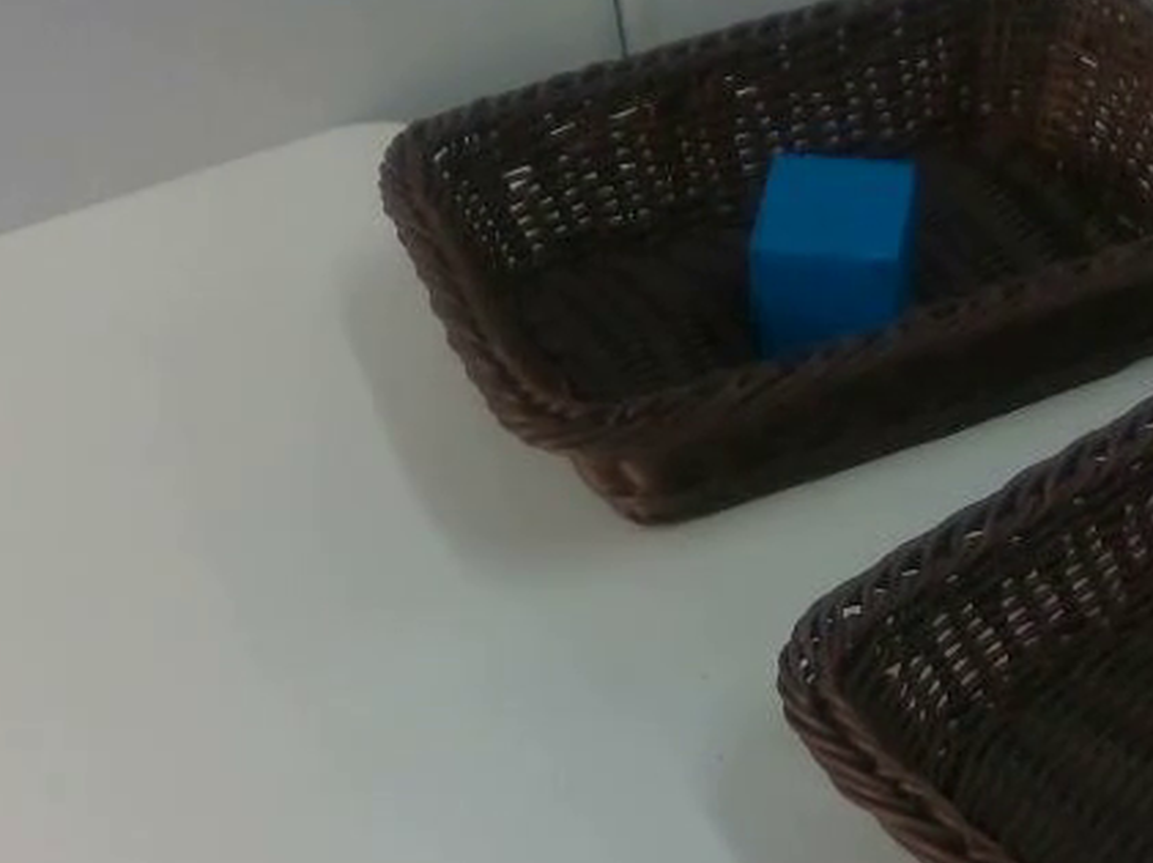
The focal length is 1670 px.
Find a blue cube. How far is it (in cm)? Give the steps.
Location: (831, 250)
Edges: (751, 254), (910, 254)
Apparent size = 910 - 751 = 159 px
Actual size ≈ 5.2 cm
Distance = focal length * actual size / apparent size = 1670 * 5.2 / 159 = 54.6 cm
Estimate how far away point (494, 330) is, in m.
0.520
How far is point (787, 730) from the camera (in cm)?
50.4
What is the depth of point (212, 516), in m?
0.577
